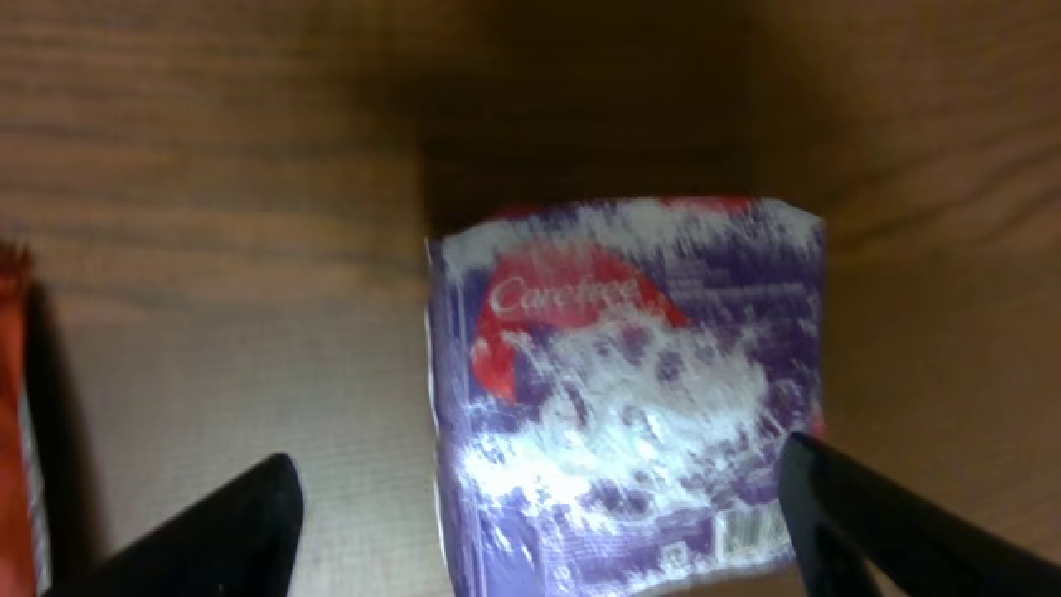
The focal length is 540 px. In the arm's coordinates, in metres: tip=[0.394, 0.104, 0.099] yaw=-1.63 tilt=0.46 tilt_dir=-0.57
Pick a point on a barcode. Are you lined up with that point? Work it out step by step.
Barcode: pixel (750, 528)
Going straight down, the gripper lands at: (481, 418)
Offset right in the image ≈ 0.082 m
Offset up in the image ≈ -0.037 m
Image right, in the arm's axes = (cos(yaw), sin(yaw)) = (cos(-1.63), sin(-1.63)) = (-0.059, -0.998)
Image up, in the arm's axes = (-sin(yaw), cos(yaw)) = (0.998, -0.059)
Move = offset right × image right + offset up × image up = 0.082 × (-0.059, -0.998) + (-0.037) × (0.998, -0.059) = (-0.042, -0.080) m
Target = tip + move = (0.394, 0.104) + (-0.042, -0.080) = (0.352, 0.024) m
Length of the move = √((-0.042)² + (-0.080)²) = 0.090 m
Lined up (within 0.02 m)? 0.090 ≥ 0.02, so no
